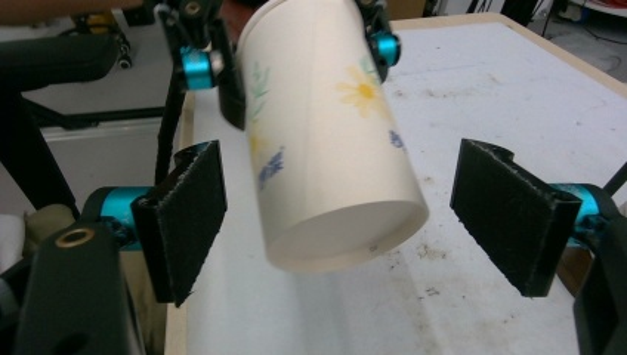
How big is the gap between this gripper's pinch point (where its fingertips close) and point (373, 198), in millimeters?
24

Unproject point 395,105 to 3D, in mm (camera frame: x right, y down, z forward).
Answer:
(96, -83, 372)

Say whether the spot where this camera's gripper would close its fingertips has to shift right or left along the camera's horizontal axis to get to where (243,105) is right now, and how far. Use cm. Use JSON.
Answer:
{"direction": "left", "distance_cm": 3.5}

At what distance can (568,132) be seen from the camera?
1.116 feet

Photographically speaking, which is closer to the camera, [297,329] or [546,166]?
[297,329]

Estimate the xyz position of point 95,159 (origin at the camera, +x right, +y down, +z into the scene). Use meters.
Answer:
(-0.767, -0.063, 1.125)

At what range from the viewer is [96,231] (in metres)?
0.062

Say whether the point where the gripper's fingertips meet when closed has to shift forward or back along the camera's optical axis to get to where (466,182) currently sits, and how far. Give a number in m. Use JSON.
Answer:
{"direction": "back", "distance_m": 0.023}

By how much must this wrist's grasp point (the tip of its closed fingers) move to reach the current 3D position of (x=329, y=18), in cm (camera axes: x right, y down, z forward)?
(-0.3, -6.6, 0.8)

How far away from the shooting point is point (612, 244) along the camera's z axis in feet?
0.198

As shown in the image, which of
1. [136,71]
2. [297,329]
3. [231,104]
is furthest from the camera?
[136,71]

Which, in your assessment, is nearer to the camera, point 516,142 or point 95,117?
point 516,142

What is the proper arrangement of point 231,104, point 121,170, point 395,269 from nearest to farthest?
point 231,104, point 395,269, point 121,170

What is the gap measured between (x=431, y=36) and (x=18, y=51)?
52.0cm

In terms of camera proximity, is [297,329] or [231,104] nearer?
[231,104]

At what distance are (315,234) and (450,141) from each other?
27.3cm

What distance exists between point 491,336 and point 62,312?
0.742ft

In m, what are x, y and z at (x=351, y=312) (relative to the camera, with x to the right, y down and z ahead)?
(0.025, 0.088, 0.208)

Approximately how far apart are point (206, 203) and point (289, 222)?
2.4cm

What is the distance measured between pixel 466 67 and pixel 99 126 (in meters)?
1.320

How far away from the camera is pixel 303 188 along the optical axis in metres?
0.094

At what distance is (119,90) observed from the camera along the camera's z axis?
4.714 ft

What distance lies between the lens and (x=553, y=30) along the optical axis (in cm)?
226.2

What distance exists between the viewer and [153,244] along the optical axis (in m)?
0.065

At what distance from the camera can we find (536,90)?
397mm

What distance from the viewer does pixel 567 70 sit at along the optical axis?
0.433m

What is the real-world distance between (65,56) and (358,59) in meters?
0.336
